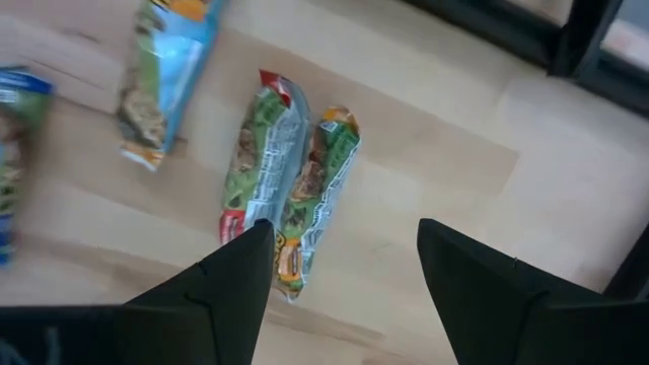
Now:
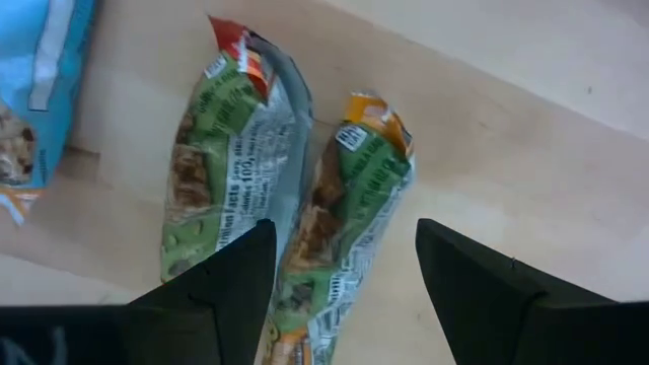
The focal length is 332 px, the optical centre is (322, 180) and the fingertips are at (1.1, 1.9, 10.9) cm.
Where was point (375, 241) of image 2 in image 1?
[340, 184]
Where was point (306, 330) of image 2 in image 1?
[300, 240]
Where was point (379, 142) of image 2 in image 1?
[344, 127]
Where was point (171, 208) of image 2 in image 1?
[235, 164]
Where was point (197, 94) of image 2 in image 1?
[255, 104]
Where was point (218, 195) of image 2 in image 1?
[259, 159]
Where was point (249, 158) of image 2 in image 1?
[276, 140]
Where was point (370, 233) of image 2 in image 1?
[338, 178]
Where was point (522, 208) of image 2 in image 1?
[427, 177]
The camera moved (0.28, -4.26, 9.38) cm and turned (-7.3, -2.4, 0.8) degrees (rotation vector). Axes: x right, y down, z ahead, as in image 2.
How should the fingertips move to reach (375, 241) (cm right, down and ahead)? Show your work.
In image 1: (340, 184)
Lens distortion: small
Corrected for the turn = (340, 184) rotated by (7.3, 2.4, -0.8) degrees = (354, 141)
Shift in y = 141 - 241 = -100 px
Pixels from centre = 141 - 180 = -39 px
Depth = (focal length * move down - pixels from centre * move ahead) / shift = (332 * (-4.26) - (-39) * 9.38) / (-100) = (-1414.32 - (-365.82)) / (-100) = -1048.5 / (-100) = 10.5 cm
Right of the camera = (x - centre x) * depth / focal length = (375 - 322) * 10.5 / 332 = 1.7 cm
Down from the camera = (y - centre y) * depth / focal length = (241 - 180) * 10.5 / 332 = 1.9 cm
From the fingertips = (right, down, depth) - fingertips = (1.7, 1.9, 10.5) - (1.1, 1.9, 10.9) = (0.6, 0.0, -0.4) cm
If I closed now, would that point be between the fingertips? yes
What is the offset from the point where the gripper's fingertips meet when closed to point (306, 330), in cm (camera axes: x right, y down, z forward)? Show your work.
In image 1: (300, 240)
Lens distortion: small
Corrected for the turn = (300, 240) rotated by (7.3, 2.4, -0.8) degrees = (315, 197)
Shift in y = 197 - 330 = -133 px
Pixels from centre = 197 - 180 = 17 px
Depth = (focal length * move down - pixels from centre * move ahead) / shift = (332 * (-4.26) - 17 * 9.38) / (-133) = (-1414.32 - 159.46) / (-133) = -1573.78 / (-133) = 11.8 cm
Right of the camera = (x - centre x) * depth / focal length = (306 - 322) * 11.8 / 332 = -0.6 cm
Down from the camera = (y - centre y) * depth / focal length = (330 - 180) * 11.8 / 332 = 5.3 cm
From the fingertips = (right, down, depth) - fingertips = (-0.6, 5.3, 11.8) - (1.1, 1.9, 10.9) = (-1.7, 3.4, 0.9) cm
If I closed now, would that point be between the fingertips? no
